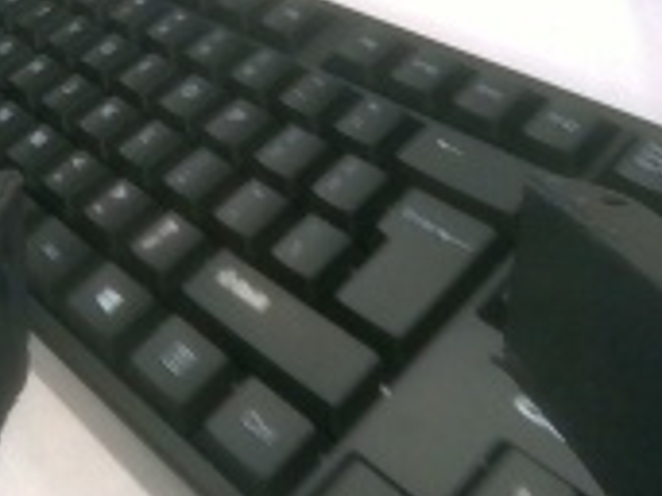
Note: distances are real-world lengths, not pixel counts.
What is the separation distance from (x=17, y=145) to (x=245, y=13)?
7.7cm

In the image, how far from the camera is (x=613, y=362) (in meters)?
0.09

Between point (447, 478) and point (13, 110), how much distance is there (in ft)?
0.52

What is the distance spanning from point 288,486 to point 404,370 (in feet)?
0.10

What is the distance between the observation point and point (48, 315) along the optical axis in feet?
0.63

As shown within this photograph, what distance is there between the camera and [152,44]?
246 millimetres

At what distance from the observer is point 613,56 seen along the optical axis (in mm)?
245

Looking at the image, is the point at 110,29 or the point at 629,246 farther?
the point at 110,29

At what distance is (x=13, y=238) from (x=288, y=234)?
0.11 m

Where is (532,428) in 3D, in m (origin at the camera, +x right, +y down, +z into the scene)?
(0.035, 0.032, 0.161)

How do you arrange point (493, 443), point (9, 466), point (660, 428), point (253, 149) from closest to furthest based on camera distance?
point (660, 428) < point (493, 443) < point (9, 466) < point (253, 149)

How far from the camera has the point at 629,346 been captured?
84 mm

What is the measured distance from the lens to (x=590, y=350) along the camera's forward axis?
89 mm

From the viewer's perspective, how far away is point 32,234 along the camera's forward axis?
0.664ft

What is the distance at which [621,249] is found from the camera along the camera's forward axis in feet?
0.28

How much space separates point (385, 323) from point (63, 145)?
0.343ft

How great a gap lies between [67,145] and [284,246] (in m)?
0.07

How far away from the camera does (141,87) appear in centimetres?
23.1

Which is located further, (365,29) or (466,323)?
(365,29)

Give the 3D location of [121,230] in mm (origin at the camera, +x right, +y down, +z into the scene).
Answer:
(-51, -4, 199)

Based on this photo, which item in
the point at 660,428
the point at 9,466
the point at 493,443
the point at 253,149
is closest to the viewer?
the point at 660,428

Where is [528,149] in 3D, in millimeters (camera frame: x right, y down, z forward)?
(44, -23, 200)

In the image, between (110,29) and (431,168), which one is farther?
(110,29)
